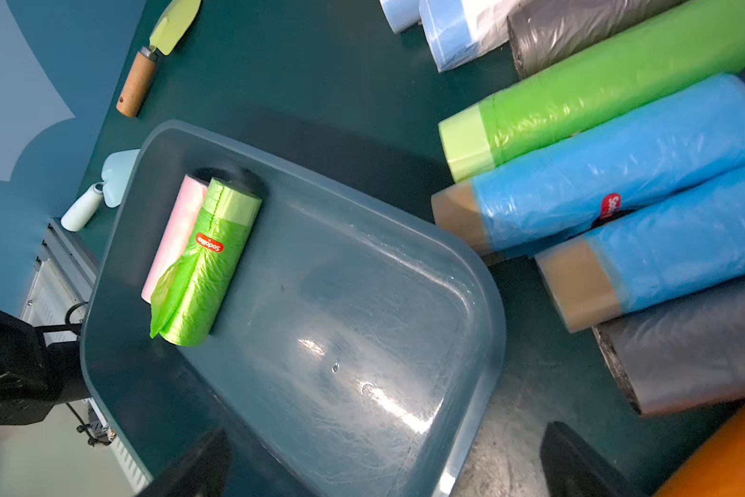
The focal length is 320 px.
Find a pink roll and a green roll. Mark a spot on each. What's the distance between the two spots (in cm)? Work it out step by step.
Pink roll: at (194, 190), depth ~ 30.9 cm
Green roll: at (698, 40), depth ~ 15.3 cm
Gap across the image ~ 33.1 cm
Depth gap = 30.9 - 15.3 = 15.6 cm
Straight-line distance = sqrt(gap across the image**2 + depth gap**2) = sqrt(33.1**2 + 15.6**2) = 36.6 cm
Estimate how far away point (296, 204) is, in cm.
29.6
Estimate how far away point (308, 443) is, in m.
0.269
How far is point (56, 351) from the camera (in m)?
0.344
